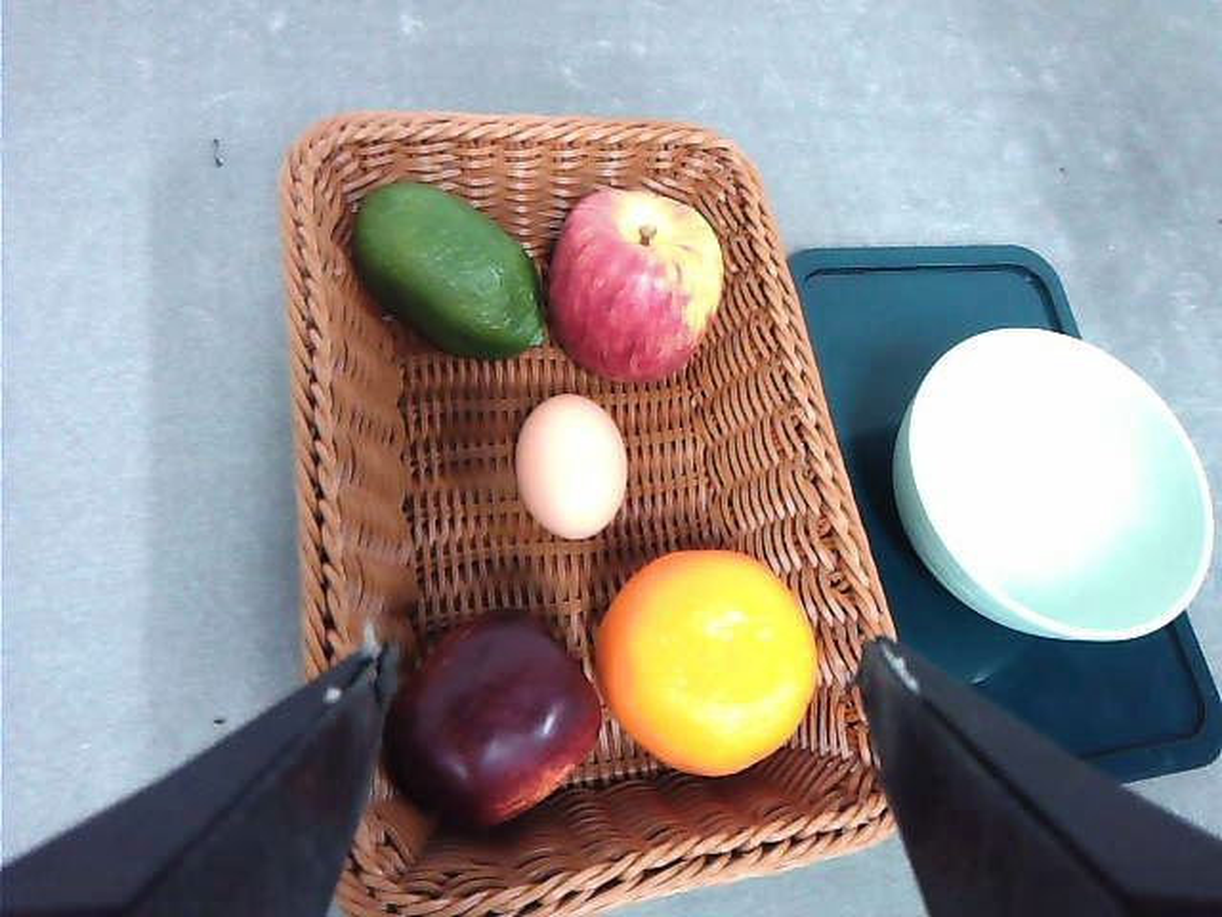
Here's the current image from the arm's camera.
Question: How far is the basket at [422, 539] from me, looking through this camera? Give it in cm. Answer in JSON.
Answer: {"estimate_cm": 33.9}

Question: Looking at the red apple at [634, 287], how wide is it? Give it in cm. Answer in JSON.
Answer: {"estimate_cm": 6.7}

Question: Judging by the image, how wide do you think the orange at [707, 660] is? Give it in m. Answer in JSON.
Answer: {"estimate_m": 0.074}

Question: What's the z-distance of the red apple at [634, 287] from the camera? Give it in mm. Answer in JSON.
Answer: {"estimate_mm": 325}

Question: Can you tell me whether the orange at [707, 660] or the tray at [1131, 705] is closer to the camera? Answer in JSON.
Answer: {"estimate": "orange"}

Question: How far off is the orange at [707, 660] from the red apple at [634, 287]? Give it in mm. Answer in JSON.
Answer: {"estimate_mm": 138}

